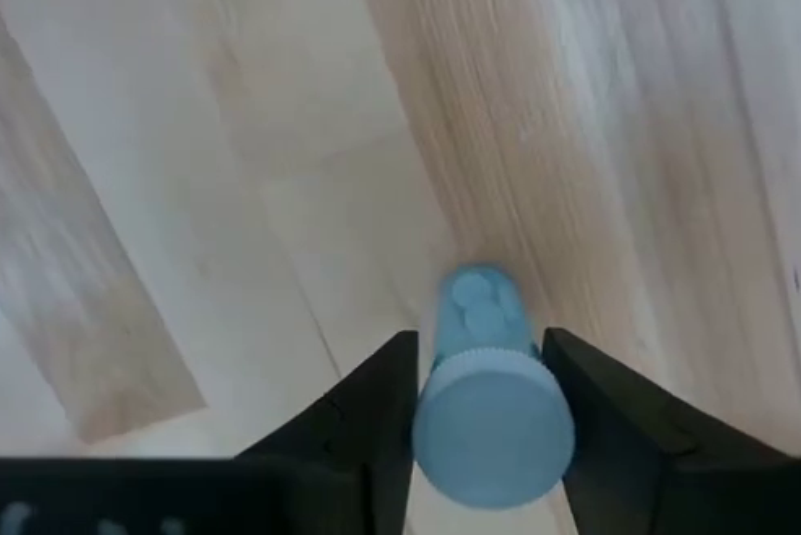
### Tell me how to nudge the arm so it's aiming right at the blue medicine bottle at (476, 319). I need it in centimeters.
left: 0.1 centimetres, up: 0.8 centimetres

